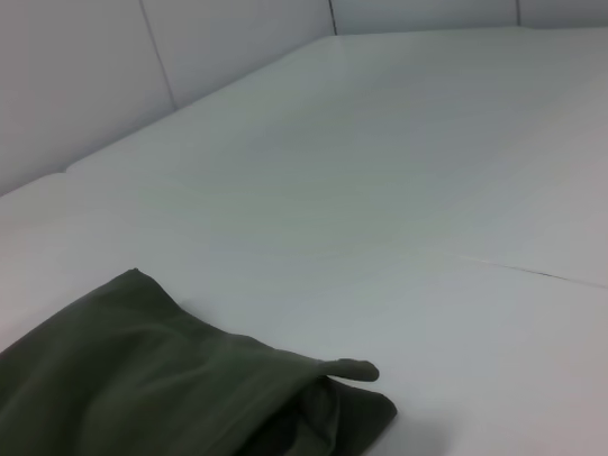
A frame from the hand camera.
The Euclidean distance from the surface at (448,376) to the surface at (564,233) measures 6.8 inches.
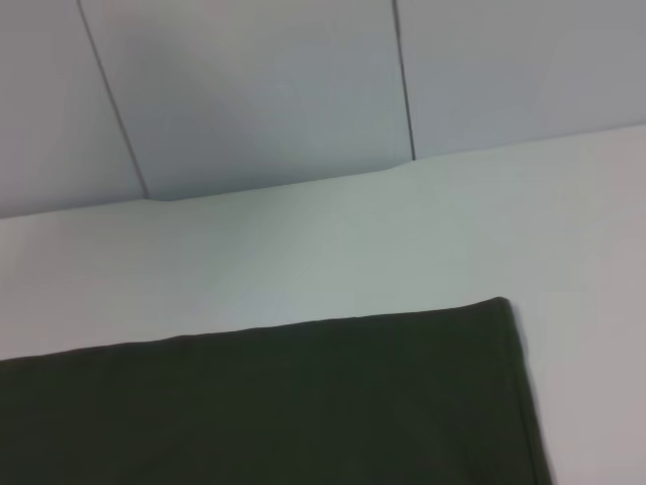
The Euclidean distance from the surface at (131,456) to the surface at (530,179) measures 20.1 inches.
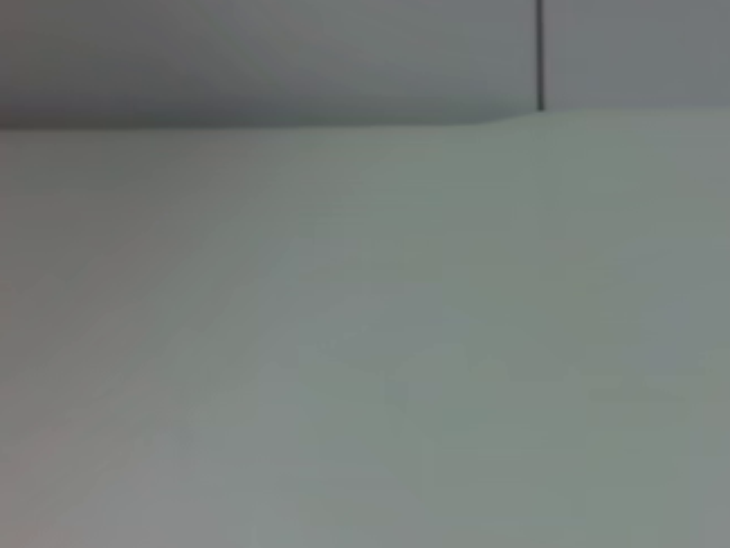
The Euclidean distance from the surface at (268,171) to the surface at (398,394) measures 10.8 inches.
